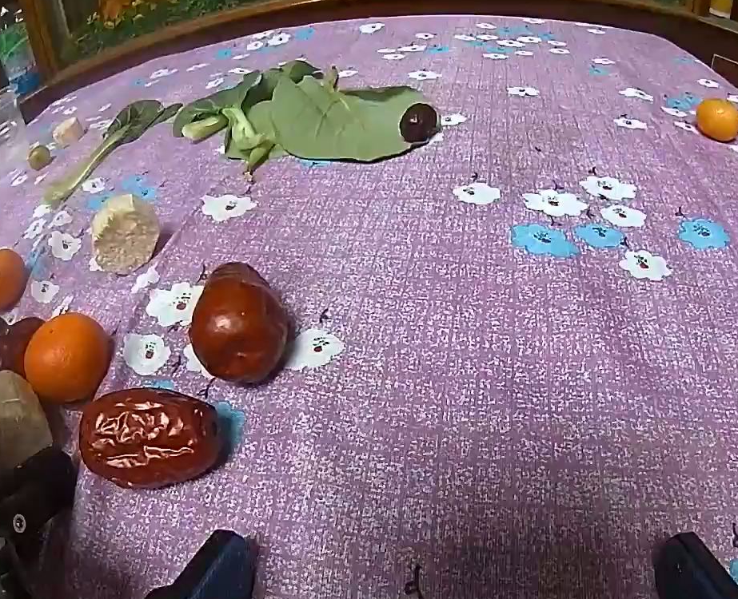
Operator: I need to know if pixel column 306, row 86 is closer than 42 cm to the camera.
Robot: yes
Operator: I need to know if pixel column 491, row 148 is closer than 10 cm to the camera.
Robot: no
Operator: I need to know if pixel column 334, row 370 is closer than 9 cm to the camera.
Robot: no
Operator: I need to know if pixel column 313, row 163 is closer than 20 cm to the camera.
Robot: no
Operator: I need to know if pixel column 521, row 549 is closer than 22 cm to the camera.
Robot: yes
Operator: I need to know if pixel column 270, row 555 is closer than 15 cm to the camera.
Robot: yes
